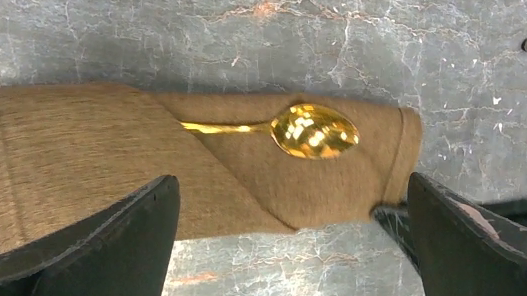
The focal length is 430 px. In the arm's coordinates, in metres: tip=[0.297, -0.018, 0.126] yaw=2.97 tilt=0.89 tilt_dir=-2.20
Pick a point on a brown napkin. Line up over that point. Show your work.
Brown napkin: pixel (67, 143)
Going straight down, the gripper lands at: (204, 146)
Gap right in the picture ~ -0.066 m
Gap up in the picture ~ 0.008 m
Picture right, in the arm's axes = (cos(yaw), sin(yaw)) = (cos(2.97), sin(2.97)) = (-0.985, 0.171)
Picture up, in the arm's axes = (-sin(yaw), cos(yaw)) = (-0.171, -0.985)
Move = gap right * picture right + gap up * picture up = -0.066 * (-0.985, 0.171) + 0.008 * (-0.171, -0.985) = (0.064, -0.019) m
New position = tip + move = (0.297, -0.018) + (0.064, -0.019) = (0.361, -0.037) m
Length of the move = sqrt(0.064**2 + (-0.019)**2) = 0.067 m
Already lined up (within 0.02 m)? 0.067 >= 0.02, so no
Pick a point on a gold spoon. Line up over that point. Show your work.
Gold spoon: pixel (315, 133)
Going straight down, the gripper lands at: (204, 146)
Gap right in the picture ~ 0.070 m
Gap up in the picture ~ 0.003 m
Picture right, in the arm's axes = (cos(yaw), sin(yaw)) = (cos(2.97), sin(2.97)) = (-0.985, 0.171)
Picture up, in the arm's axes = (-sin(yaw), cos(yaw)) = (-0.171, -0.985)
Move = gap right * picture right + gap up * picture up = 0.070 * (-0.985, 0.171) + 0.003 * (-0.171, -0.985) = (-0.069, 0.009) m
New position = tip + move = (0.297, -0.018) + (-0.069, 0.009) = (0.228, -0.009) m
Length of the move = sqrt((-0.069)**2 + 0.009**2) = 0.070 m
Already lined up (within 0.02 m)? 0.070 >= 0.02, so no
